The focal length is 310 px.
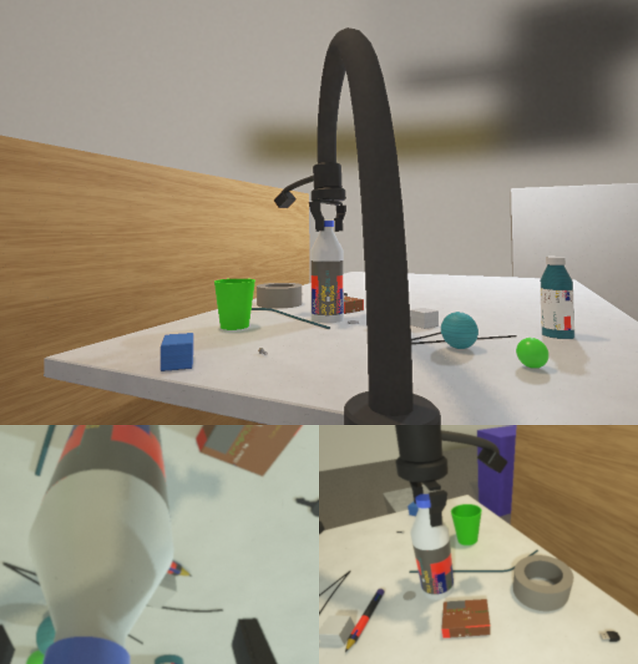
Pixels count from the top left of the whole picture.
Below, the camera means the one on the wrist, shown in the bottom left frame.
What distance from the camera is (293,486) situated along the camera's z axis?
0.994 ft

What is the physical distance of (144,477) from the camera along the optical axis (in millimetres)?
146

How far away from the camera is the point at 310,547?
0.366 metres

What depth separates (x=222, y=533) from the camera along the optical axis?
13.50 inches

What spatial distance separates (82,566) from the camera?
11.4cm

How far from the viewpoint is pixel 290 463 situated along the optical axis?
284 mm

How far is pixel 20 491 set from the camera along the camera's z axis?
290 mm
